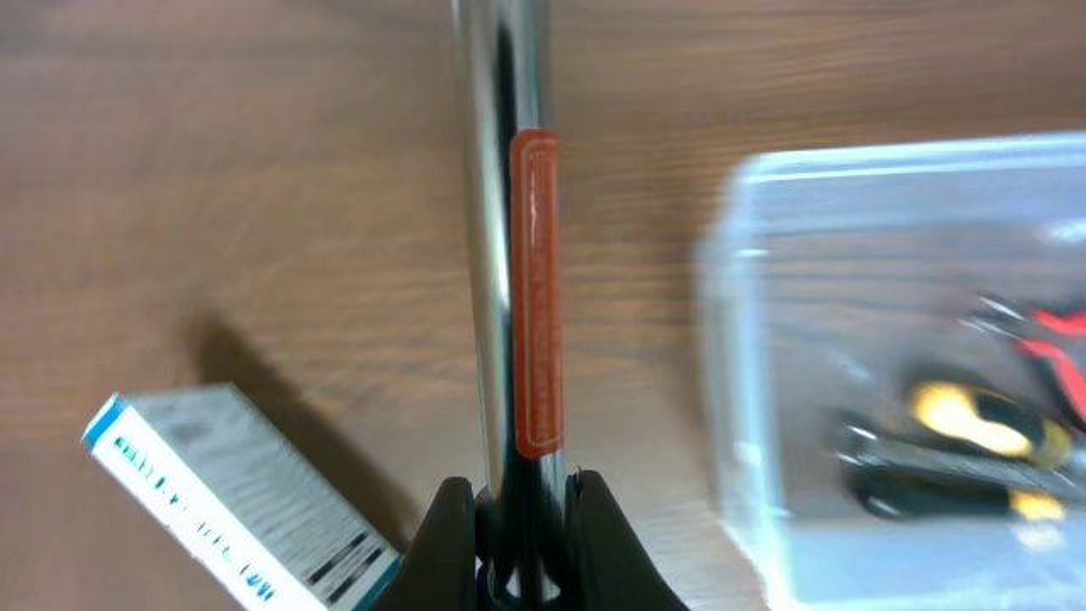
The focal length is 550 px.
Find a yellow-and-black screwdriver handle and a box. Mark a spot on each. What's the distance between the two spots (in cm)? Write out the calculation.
Yellow-and-black screwdriver handle: pixel (968, 413), depth ≈ 28.1 cm
Box: pixel (187, 443), depth ≈ 23.4 cm
Difference across the image ≈ 37.1 cm
Depth difference = 28.1 - 23.4 = 4.7 cm
Total distance = sqrt(difference across the image^2 + depth difference^2) = sqrt(37.1^2 + 4.7^2) = 37.4 cm
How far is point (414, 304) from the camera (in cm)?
31.0
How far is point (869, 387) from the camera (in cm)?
30.7
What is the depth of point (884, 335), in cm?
31.1
